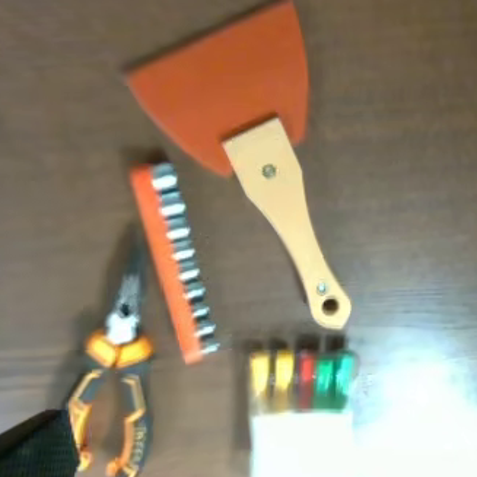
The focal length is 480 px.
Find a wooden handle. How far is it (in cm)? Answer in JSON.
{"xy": [261, 153], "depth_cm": 26.0}
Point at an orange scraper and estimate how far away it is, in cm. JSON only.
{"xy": [222, 89], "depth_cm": 25.5}
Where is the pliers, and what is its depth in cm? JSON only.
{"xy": [118, 349], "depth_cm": 28.1}
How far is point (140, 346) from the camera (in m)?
0.282
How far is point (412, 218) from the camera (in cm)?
29.6
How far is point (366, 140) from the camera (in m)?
0.281
